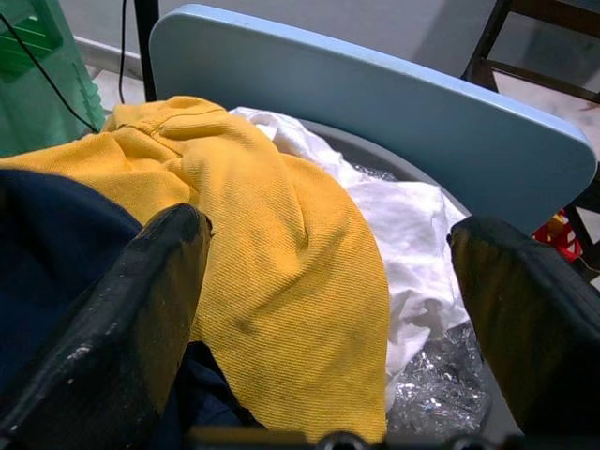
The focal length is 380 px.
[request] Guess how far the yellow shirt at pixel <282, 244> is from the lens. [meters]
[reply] 0.146
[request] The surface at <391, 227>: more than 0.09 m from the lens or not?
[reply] yes
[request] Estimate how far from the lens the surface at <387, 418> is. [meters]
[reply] 0.197
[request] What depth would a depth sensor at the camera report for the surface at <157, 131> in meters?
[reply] 0.200
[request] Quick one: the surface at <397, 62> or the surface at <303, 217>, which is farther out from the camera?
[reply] surface at <397, 62>
